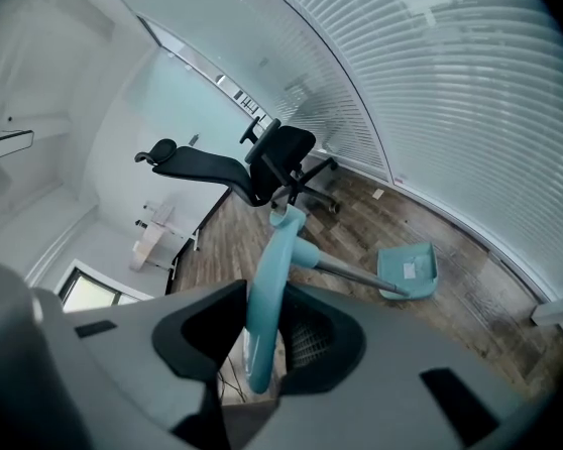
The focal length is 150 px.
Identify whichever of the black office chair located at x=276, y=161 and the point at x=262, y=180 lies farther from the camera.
the point at x=262, y=180

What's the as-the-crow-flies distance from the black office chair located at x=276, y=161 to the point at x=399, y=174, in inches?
about 23.8 inches

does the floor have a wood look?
yes, it does

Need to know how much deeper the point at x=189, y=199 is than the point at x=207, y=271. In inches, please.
about 21.5 inches

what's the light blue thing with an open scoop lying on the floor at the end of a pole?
a dustpan

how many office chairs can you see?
one

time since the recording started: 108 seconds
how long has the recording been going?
it's been going for 108 seconds.

